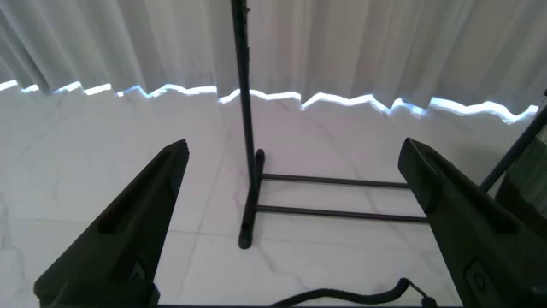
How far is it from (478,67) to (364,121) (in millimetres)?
548

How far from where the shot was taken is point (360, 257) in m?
0.810

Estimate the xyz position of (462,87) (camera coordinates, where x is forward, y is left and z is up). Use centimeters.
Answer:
(130.0, -90.5, 32.4)

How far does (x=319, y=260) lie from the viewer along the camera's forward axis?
80.5 cm

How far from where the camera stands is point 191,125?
126.0 cm

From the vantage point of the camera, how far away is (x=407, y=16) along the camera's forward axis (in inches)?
44.08

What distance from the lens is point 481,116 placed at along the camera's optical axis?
1336mm

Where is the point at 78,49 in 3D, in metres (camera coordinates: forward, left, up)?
(1.311, 0.931, 0.513)

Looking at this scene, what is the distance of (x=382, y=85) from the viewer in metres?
1.326

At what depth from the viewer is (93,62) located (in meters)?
1.351

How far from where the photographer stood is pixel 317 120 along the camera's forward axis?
1.303m

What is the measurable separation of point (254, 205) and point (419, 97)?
3.218ft

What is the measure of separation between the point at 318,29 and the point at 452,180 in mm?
1175

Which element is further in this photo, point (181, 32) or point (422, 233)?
point (181, 32)

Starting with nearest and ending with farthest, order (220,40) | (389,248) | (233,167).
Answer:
(389,248) → (233,167) → (220,40)

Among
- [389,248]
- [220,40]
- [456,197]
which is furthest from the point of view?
[220,40]

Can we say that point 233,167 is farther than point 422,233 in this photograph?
Yes

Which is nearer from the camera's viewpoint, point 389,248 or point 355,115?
point 389,248

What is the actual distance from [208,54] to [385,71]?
83.8 cm

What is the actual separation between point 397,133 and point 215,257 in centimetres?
93.6

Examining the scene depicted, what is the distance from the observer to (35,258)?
805 millimetres

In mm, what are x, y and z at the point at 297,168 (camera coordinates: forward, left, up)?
(1074, -100, -48)

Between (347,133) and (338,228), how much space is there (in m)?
0.501
